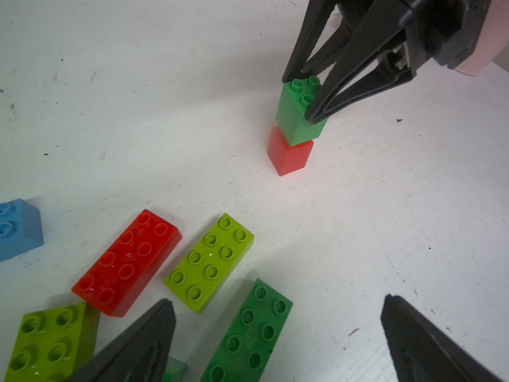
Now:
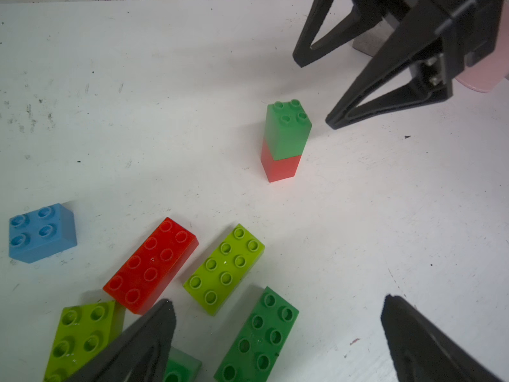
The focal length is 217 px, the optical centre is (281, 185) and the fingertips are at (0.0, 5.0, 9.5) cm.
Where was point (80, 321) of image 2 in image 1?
[44, 328]
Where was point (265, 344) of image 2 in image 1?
[257, 341]
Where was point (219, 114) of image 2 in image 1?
[202, 101]
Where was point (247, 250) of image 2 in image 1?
[235, 241]
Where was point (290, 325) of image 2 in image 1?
[284, 318]
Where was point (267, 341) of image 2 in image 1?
[258, 337]
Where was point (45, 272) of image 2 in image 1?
[6, 275]
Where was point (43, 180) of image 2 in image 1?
[4, 175]
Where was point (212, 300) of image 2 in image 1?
[197, 296]
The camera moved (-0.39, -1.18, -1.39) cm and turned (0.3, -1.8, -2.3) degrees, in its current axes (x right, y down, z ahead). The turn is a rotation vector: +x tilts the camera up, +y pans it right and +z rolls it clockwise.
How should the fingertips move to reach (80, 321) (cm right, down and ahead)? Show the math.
Match in image 1: (44, 328)
Lens distortion: small
Corrected for the turn = (44, 328) rotated by (-0.3, 1.8, 2.3) degrees = (52, 316)
Disparity in x = 52 - 80 = -28 px
Pixels from centre = 52 - 281 = -229 px
Depth = (focal length * move right - pixels from centre * move ahead) / disparity = (217 * (-0.39) - (-229) * (-1.39)) / (-28) = (-84.63 - 318.31) / (-28) = -402.94 / (-28) = 14.4 cm
Right of the camera ~ -13.4 cm
Down from the camera ~ 8.5 cm
From the fingertips = (right, down, depth) - fingertips = (-13.4, 8.5, 14.4) - (0.0, 5.0, 9.5) = (-13.4, 3.5, 4.9) cm
If I closed now, would that point be between the fingertips? no
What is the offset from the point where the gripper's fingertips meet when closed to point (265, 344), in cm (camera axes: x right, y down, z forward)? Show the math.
Match in image 1: (257, 341)
Lens distortion: small
Corrected for the turn = (257, 341) rotated by (-0.3, 1.8, 2.3) degrees = (258, 341)
Disparity in x = 258 - 265 = -7 px, too small to triangulate
Estimated depth ~ 15.6 cm
Right of the camera ~ -1.2 cm
Down from the camera ~ 10.7 cm
From the fingertips = (right, down, depth) - fingertips = (-1.2, 10.7, 15.6) - (0.0, 5.0, 9.5) = (-1.2, 5.7, 6.1) cm
If I closed now, would that point be between the fingertips? no
